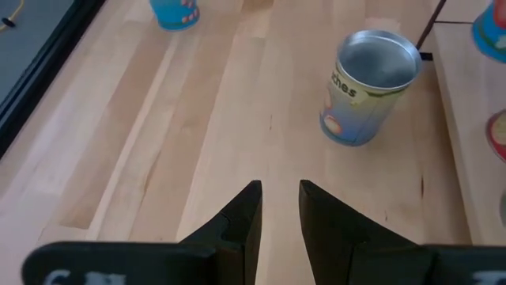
- Tell me the along-axis distance from the gripper's tips to the can located at [378, 62]. Measure in mm.
- Roughly 128 millimeters ahead of the tips.
- Report the horizontal and vertical correction that brings the gripper in line with the can located at [378, 62]. Measure in mm.
- 93 millimeters to the right and 48 millimeters up.
